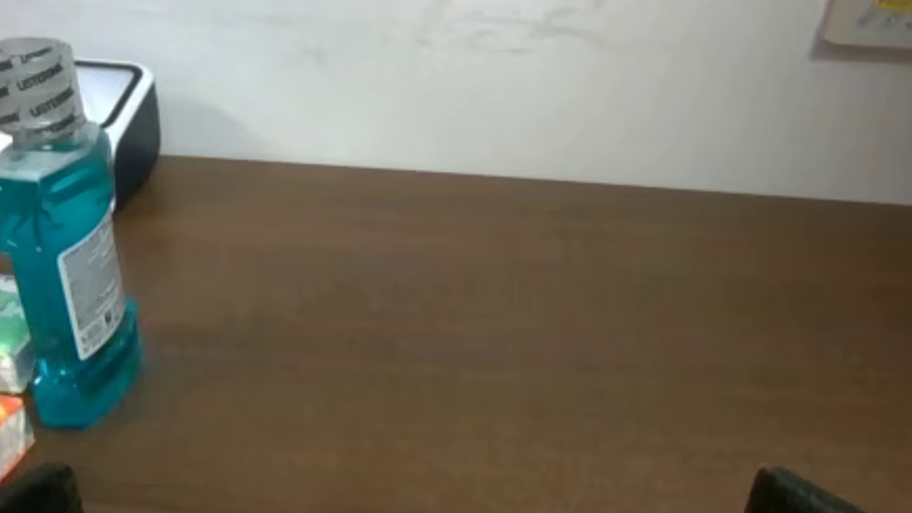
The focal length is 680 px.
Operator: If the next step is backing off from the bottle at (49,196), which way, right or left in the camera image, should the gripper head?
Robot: right
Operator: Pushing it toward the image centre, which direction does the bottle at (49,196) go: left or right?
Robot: right
